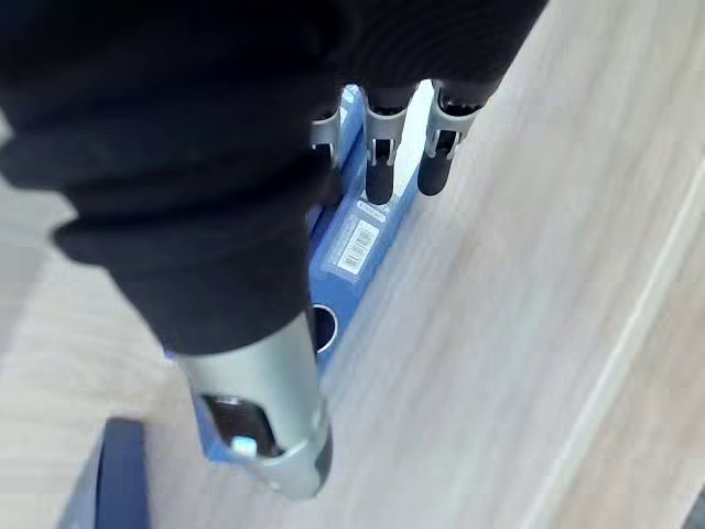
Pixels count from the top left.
How much distance separates the camera from the surface at (650,462)? -> 107 mm
Report the depth value at the surface at (315,388). -> 77 mm
Tell me the distance between the camera and the surface at (274,122). -> 47 mm
Tell which is farther away: the surface at (275,290) or the surface at (669,135). -> the surface at (669,135)
For this image, determine the depth of the surface at (687,243). -> 96 mm
distance from camera to the surface at (682,290)? -> 104 mm
Taking depth into account, what's the distance between the surface at (275,290) and the surface at (274,122)? -> 27 mm
